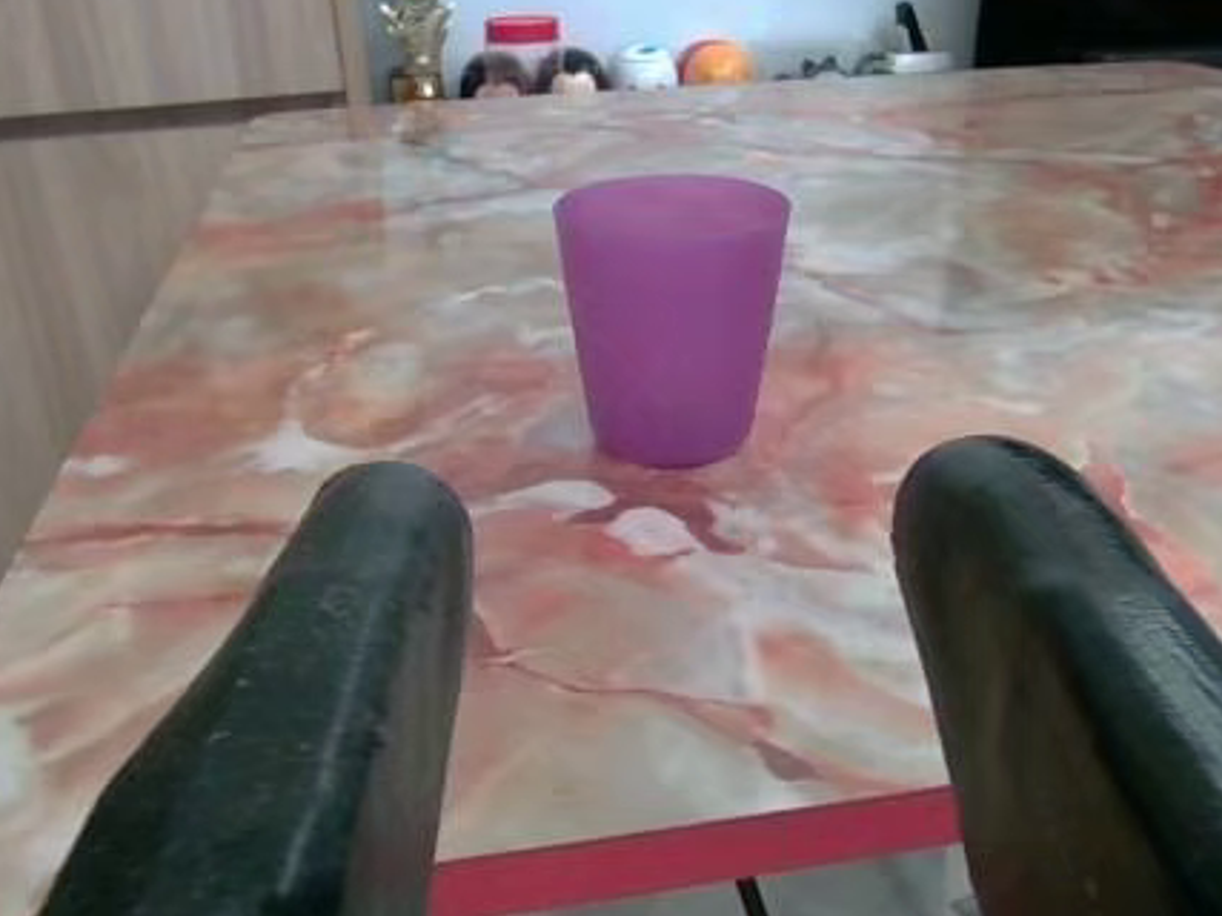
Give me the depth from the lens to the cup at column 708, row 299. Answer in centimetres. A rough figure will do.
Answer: 35 cm
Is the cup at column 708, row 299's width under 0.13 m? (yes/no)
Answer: Yes
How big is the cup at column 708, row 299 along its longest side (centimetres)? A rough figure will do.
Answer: 10 cm
